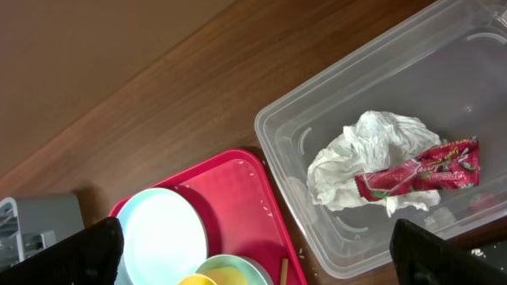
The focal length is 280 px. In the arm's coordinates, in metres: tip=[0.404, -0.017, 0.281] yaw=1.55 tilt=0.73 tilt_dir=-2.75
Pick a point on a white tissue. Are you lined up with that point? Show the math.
White tissue: at (389, 137)
Spot straight below the gripper: (332, 203)
Gap right in the image ≈ 0.068 m
Gap up in the image ≈ 0.075 m
Image right, in the arm's axes = (cos(yaw), sin(yaw)) = (cos(1.55), sin(1.55)) = (0.021, 1.000)
Image up, in the arm's axes = (-sin(yaw), cos(yaw)) = (-1.000, 0.021)
Move = gap right × image right + gap up × image up = 0.068 × (0.021, 1.000) + 0.075 × (-1.000, 0.021) = (-0.074, 0.070) m
Target = tip + move = (0.404, -0.017) + (-0.074, 0.070) = (0.330, 0.053) m
Length of the move = √((-0.074)² + 0.070²) = 0.102 m
Lined up (within 0.02 m)? 0.102 ≥ 0.02, so no
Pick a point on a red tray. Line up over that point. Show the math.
Red tray: at (223, 186)
Spot straight below the gripper: (332, 203)
Gap right in the image ≈ -0.160 m
Gap up in the image ≈ 0.023 m
Image right, in the arm's axes = (cos(yaw), sin(yaw)) = (cos(1.55), sin(1.55)) = (0.021, 1.000)
Image up, in the arm's axes = (-sin(yaw), cos(yaw)) = (-1.000, 0.021)
Move = gap right × image right + gap up × image up = -0.160 × (0.021, 1.000) + 0.023 × (-1.000, 0.021) = (-0.026, -0.160) m
Target = tip + move = (0.404, -0.017) + (-0.026, -0.160) = (0.378, -0.177) m
Length of the move = √((-0.026)² + (-0.160)²) = 0.162 m
Lined up before moving (within 0.02 m)? 0.162 ≥ 0.02, so no
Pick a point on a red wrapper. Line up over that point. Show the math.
Red wrapper: at (444, 168)
Spot straight below the gripper: (332, 203)
Gap right in the image ≈ 0.119 m
Gap up in the image ≈ 0.038 m
Image right, in the arm's axes = (cos(yaw), sin(yaw)) = (cos(1.55), sin(1.55)) = (0.021, 1.000)
Image up, in the arm's axes = (-sin(yaw), cos(yaw)) = (-1.000, 0.021)
Move = gap right × image right + gap up × image up = 0.119 × (0.021, 1.000) + 0.038 × (-1.000, 0.021) = (-0.036, 0.120) m
Target = tip + move = (0.404, -0.017) + (-0.036, 0.120) = (0.368, 0.103) m
Length of the move = √((-0.036)² + 0.120²) = 0.125 m
Lined up before moving (within 0.02 m)? 0.125 ≥ 0.02, so no
